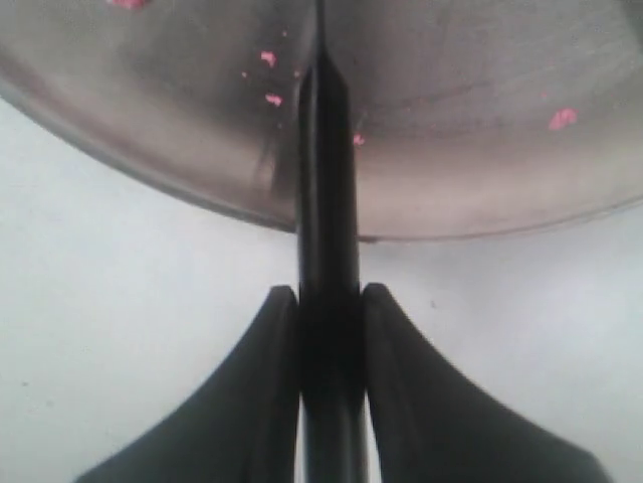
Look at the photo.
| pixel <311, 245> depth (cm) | 11.2 |
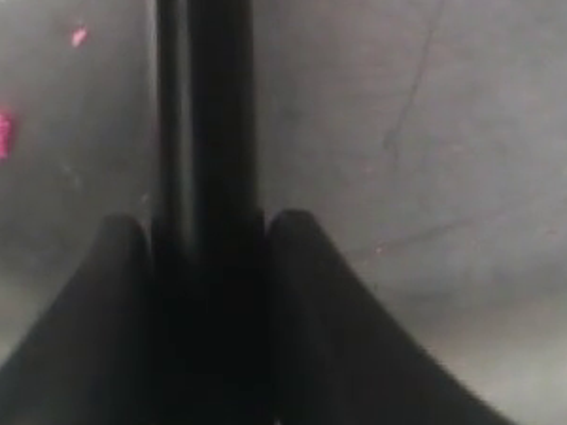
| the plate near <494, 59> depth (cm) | 15.3 |
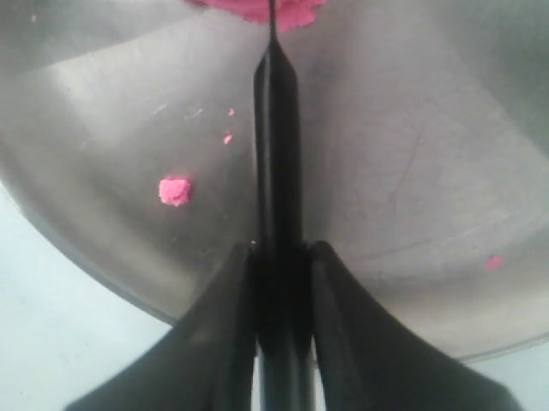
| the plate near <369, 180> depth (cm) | 12.8 |
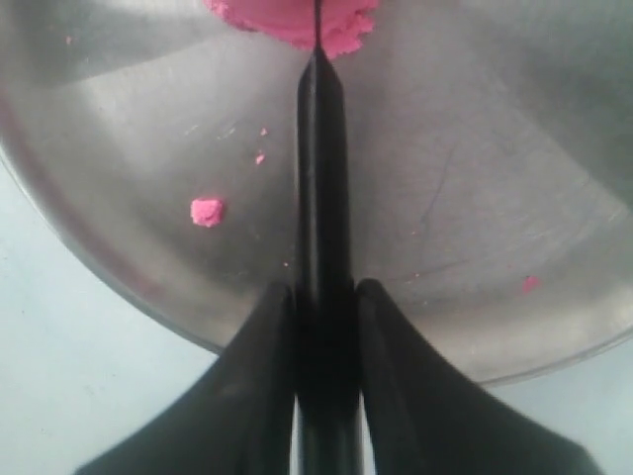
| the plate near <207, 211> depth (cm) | 14.8 |
